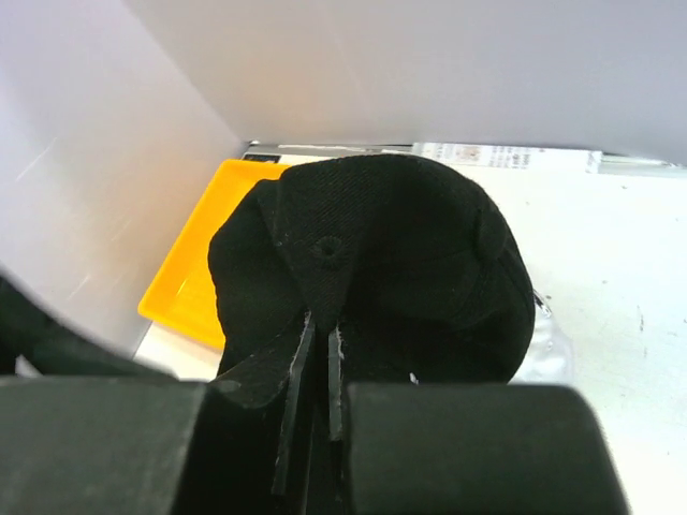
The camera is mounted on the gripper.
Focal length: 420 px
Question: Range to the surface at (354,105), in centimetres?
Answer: That's 79.6 centimetres.

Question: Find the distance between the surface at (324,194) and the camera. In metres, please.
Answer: That's 0.127 metres.

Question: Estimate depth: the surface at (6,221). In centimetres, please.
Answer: Close to 66.5 centimetres.

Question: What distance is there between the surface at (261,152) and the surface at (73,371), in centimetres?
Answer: ~85.6 centimetres

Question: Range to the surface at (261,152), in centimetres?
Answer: I'd estimate 101.6 centimetres.

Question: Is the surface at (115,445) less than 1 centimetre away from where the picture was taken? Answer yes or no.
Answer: No.

